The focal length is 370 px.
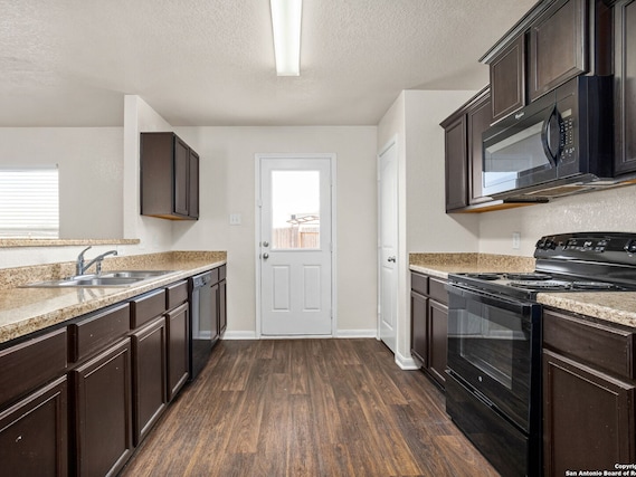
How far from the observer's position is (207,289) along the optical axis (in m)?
3.23

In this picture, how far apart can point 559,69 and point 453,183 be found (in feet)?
4.72

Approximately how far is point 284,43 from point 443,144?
164 centimetres

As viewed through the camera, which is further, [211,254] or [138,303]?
[211,254]

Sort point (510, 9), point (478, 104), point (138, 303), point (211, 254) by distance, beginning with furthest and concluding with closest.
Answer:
1. point (211, 254)
2. point (478, 104)
3. point (510, 9)
4. point (138, 303)

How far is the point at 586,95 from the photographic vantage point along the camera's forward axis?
155cm

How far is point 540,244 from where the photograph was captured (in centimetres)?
238

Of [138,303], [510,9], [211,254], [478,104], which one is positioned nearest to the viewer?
[138,303]

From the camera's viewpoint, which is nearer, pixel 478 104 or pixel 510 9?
pixel 510 9

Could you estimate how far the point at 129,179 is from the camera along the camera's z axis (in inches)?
127

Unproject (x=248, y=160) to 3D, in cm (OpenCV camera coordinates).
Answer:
(-78, -87, 415)

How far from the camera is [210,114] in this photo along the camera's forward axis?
376cm

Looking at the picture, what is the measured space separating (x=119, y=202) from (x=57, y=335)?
3384 mm

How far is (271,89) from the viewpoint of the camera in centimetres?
316

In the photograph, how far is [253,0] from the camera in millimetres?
2023

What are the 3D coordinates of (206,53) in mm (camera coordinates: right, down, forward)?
(-769, -1272, 2543)

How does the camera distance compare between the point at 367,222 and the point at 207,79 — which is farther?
the point at 367,222

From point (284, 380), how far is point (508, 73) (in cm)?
252

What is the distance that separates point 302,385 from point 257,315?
1456 mm

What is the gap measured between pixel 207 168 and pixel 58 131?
1.76m

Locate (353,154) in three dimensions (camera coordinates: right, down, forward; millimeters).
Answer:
(393, -934, 4194)

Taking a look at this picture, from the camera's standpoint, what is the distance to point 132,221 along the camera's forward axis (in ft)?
10.4

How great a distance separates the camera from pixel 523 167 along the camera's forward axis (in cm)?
200
